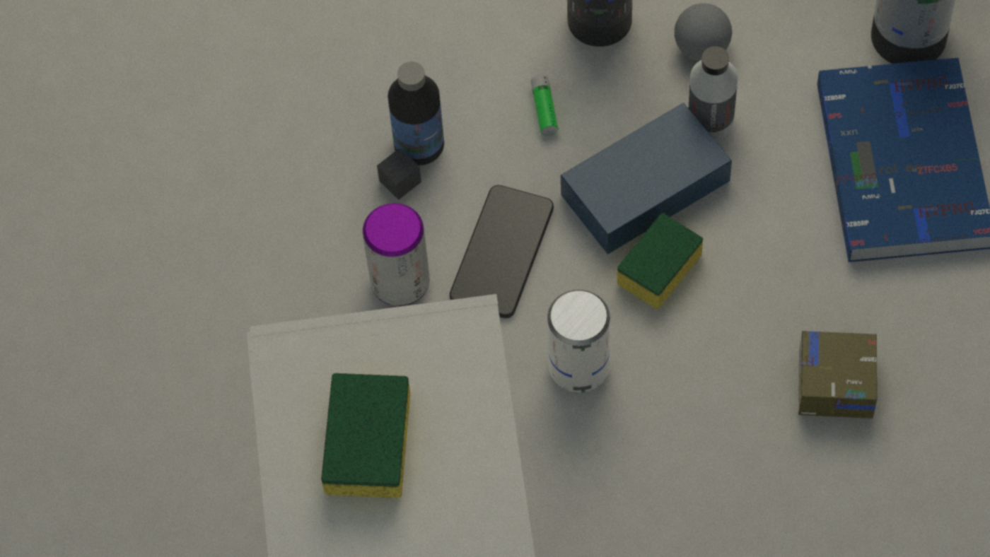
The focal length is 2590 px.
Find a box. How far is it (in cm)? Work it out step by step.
Position in the image: (645, 177)
Endpoints: (579, 217), (712, 137)
Size in pixels = √((712 - 579)² + (217 - 137)²) = 155 px
Real size ≈ 17.5 cm
Depth = focal length · real size / size in pixels = 2590 · 17.5 / 155 = 292.4 cm
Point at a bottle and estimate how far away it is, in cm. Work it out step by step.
Position in the image: (713, 92)
Endpoints: (689, 90), (736, 93)
Size in pixels = √((736 - 689)² + (93 - 90)²) = 47 px
Real size ≈ 5.2 cm
Depth = focal length · real size / size in pixels = 2590 · 5.2 / 47 = 286.6 cm
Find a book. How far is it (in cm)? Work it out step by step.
Position in the image: (904, 160)
Endpoints: (832, 172), (977, 146)
Size in pixels = √((977 - 832)² + (172 - 146)²) = 147 px
Real size ≈ 16.6 cm
Depth = focal length · real size / size in pixels = 2590 · 16.6 / 147 = 292.5 cm
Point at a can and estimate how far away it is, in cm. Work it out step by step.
Position in the image: (396, 254)
Endpoints: (366, 258), (426, 250)
Size in pixels = √((426 - 366)² + (258 - 250)²) = 61 px
Real size ≈ 6.5 cm
Depth = focal length · real size / size in pixels = 2590 · 6.5 / 61 = 276.0 cm
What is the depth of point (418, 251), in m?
2.775
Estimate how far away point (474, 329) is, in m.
2.296
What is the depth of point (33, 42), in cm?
304.6
